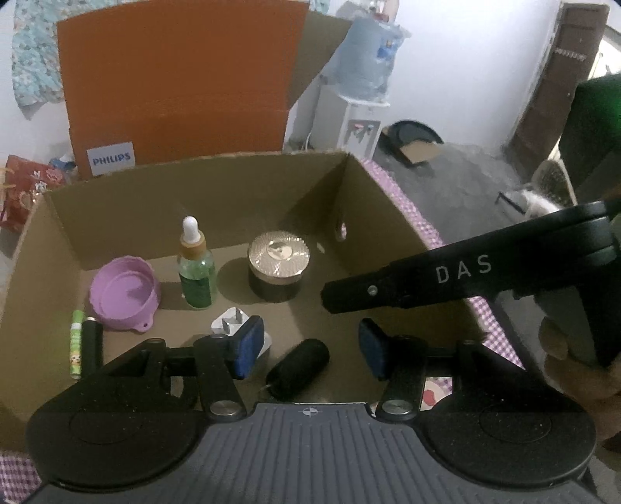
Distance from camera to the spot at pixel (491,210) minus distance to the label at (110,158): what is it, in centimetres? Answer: That's about 107.2 cm.
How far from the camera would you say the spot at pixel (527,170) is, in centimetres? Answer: The camera is 208.1 cm from the spot at pixel (527,170).
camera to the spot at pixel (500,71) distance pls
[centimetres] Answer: Maybe 154.2 cm.
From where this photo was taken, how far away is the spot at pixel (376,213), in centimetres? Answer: The depth is 25.4 cm.
